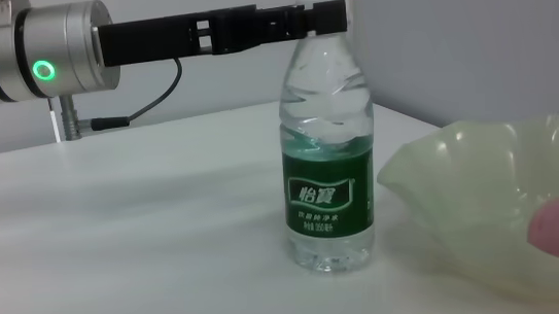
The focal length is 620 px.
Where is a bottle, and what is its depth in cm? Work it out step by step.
Location: (326, 109)
Edge pixels: (326, 35), (326, 271)
Size in pixels = 271 - 35 = 236 px
Actual size: about 15.3 cm
Distance from the camera = focal length * actual size / size in pixels = 620 * 15.3 / 236 = 40.2 cm
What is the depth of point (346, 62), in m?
0.38
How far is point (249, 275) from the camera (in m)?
0.42
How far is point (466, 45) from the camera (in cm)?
62.1
